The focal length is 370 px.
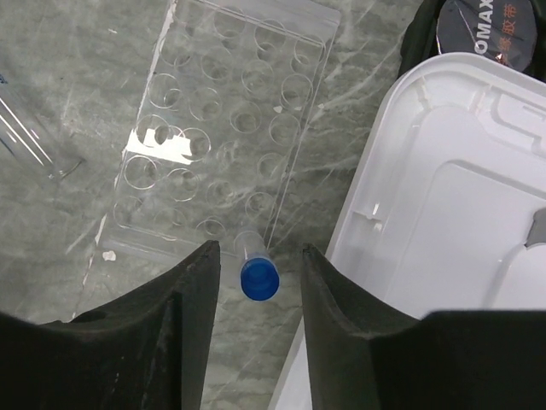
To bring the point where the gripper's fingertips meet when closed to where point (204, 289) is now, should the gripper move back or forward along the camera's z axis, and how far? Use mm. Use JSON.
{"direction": "back", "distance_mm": 36}

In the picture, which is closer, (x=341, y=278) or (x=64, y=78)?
(x=341, y=278)

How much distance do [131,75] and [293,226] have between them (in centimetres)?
11.8

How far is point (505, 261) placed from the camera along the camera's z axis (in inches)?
7.16

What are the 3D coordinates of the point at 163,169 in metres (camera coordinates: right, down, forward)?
(-0.059, -0.019, 0.199)

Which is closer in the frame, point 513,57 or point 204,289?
point 204,289

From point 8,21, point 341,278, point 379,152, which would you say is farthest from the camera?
point 8,21

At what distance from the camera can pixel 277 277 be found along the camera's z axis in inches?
4.90

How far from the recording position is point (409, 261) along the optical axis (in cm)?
17.7

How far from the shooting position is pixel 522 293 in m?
0.184

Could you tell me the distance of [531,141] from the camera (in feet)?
0.564

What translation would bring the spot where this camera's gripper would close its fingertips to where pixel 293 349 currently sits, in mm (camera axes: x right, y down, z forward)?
(15, 50, 24)

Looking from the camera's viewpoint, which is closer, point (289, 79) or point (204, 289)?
point (204, 289)

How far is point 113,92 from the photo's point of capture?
193mm

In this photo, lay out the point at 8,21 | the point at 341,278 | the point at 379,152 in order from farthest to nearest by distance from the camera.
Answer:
the point at 8,21 > the point at 379,152 > the point at 341,278

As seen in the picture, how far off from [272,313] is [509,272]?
0.410 ft

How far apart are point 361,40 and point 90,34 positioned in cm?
14.3

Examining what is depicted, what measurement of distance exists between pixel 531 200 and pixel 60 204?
240 mm

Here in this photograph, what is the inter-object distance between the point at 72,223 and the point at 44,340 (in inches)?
6.96

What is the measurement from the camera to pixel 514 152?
171mm

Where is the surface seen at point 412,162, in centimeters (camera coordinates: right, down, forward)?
(6.2, -1.9, 16.5)

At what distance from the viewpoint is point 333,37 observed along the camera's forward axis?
0.200 meters

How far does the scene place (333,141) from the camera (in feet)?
0.677

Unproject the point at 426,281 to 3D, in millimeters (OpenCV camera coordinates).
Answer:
(74, 37, 180)

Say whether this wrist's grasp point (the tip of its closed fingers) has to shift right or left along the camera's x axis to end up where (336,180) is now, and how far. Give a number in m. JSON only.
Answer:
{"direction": "right", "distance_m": 0.042}

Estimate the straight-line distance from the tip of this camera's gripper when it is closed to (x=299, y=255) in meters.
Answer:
0.066

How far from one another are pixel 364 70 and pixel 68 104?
0.522ft
